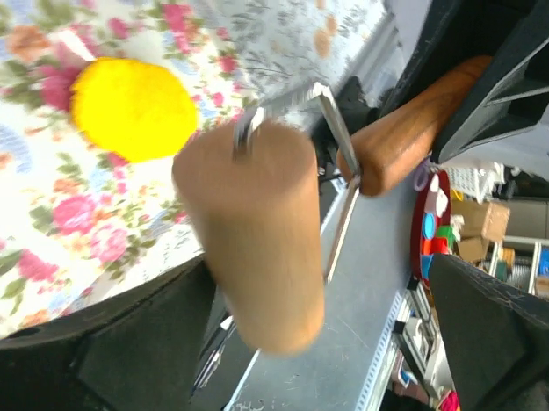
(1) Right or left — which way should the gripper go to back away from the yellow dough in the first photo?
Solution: right
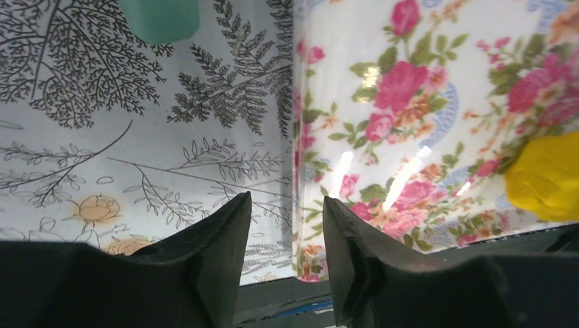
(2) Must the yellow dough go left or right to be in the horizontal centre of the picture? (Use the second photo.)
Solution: left
